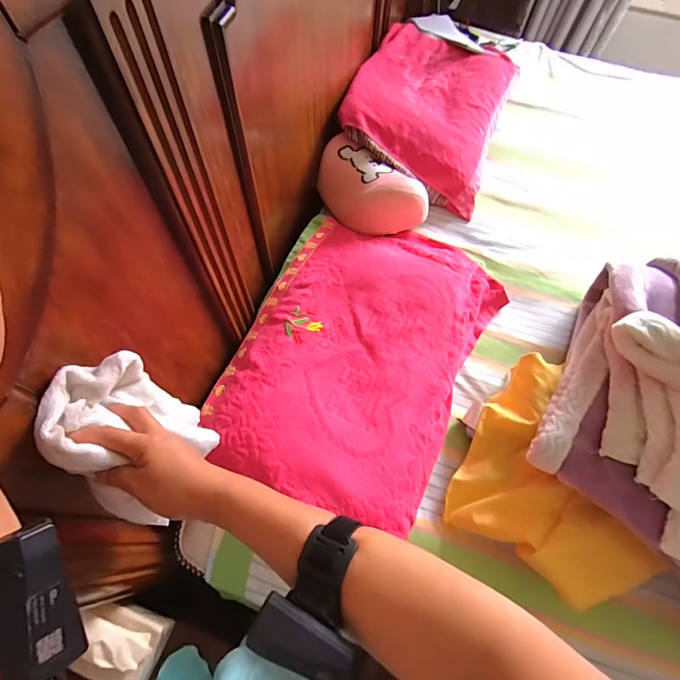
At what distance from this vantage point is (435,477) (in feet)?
2.235

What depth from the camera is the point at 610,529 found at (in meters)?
0.566

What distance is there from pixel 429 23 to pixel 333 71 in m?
0.692

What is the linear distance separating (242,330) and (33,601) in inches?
22.74

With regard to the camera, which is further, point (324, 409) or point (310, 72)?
point (310, 72)

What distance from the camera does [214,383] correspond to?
69.6 cm

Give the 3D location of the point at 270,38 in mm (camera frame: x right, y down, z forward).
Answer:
(-98, -428, 560)

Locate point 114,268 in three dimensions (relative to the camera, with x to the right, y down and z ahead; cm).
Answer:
(-22.3, -7.1, 39.1)

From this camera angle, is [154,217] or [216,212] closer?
[154,217]

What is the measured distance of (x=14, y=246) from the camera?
0.271 meters

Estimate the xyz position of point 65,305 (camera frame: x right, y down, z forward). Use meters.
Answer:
(-0.243, -0.030, 0.349)

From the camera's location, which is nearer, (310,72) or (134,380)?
(134,380)

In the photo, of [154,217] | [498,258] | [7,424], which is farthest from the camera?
[498,258]

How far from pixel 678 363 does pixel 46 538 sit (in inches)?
25.71

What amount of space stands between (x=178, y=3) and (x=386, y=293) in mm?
525

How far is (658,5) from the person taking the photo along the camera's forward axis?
5.290ft

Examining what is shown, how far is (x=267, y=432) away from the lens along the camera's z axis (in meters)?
0.621

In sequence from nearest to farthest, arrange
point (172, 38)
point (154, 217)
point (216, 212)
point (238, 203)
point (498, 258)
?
point (172, 38) < point (154, 217) < point (216, 212) < point (238, 203) < point (498, 258)

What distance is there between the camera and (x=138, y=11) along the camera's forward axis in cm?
31.2

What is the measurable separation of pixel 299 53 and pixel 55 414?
0.660 meters

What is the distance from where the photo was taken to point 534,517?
570 mm

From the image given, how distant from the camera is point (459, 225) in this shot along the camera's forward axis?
93.7 cm

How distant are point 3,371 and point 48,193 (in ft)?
0.445
